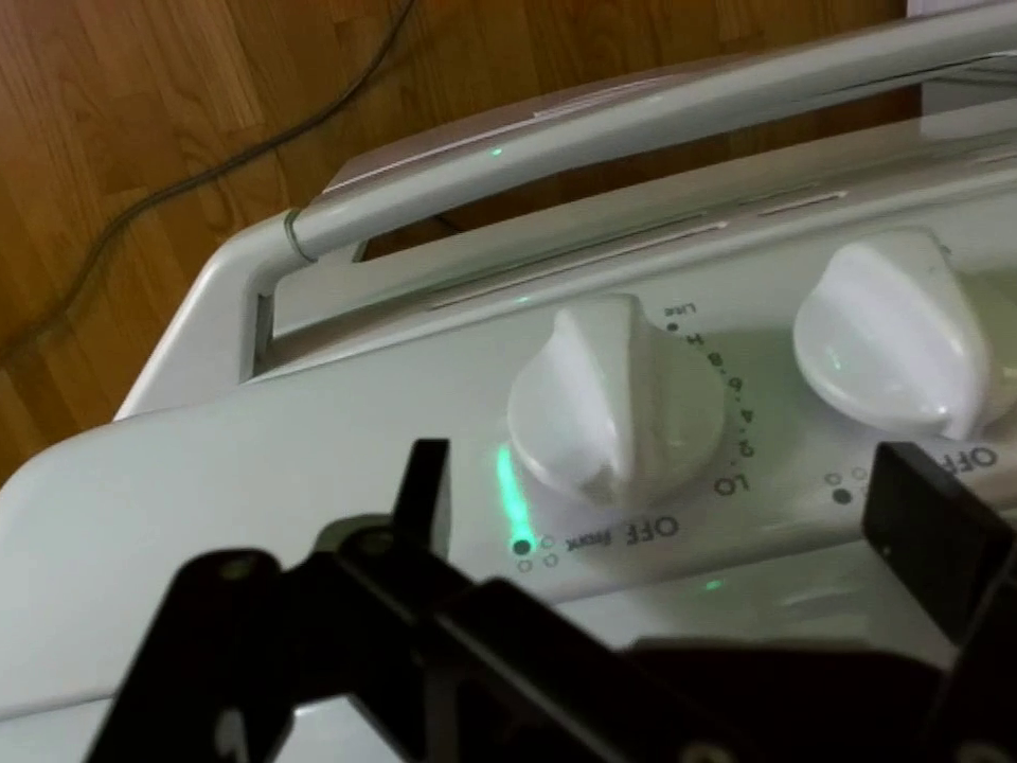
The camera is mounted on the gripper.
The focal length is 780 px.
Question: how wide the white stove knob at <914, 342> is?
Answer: 4.9 cm.

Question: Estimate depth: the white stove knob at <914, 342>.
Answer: 16.5 cm.

